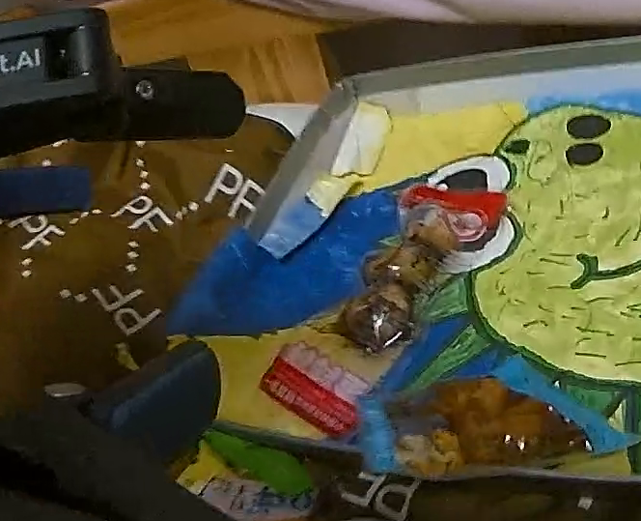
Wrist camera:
Q1. Depth to the blue pack at column 492, row 425, please.
a. 9.3 inches
b. 4.5 inches
c. 13.4 inches
d. 6.4 inches
A1. a. 9.3 inches

Q2. The blue pack at column 492, row 425 to the spot at pixel column 281, row 93, how far?
a. 7.2 inches
b. 13.4 inches
A2. b. 13.4 inches

Q3. Am I right that the spot at pixel column 302, row 464 is closer to the camera than the spot at pixel column 533, row 246, or not?
a. No
b. Yes
A3. b. Yes

Q4. Find the distance between the spot at pixel column 624, row 480 and the spot at pixel column 98, row 478.
a. 30.4 inches
b. 7.1 inches
c. 14.7 inches
d. 3.4 inches
A4. b. 7.1 inches

Q5. The spot at pixel column 624, row 480: less than 5 inches from camera?
a. Yes
b. No
A5. b. No

Q6. Let me know the depth of the spot at pixel column 558, row 382.
a. 10.7 inches
b. 4.1 inches
c. 6.7 inches
d. 2.6 inches
A6. a. 10.7 inches

Q7. So how far away from us is the spot at pixel column 281, row 93 in this picture?
a. 9.7 inches
b. 20.2 inches
A7. b. 20.2 inches

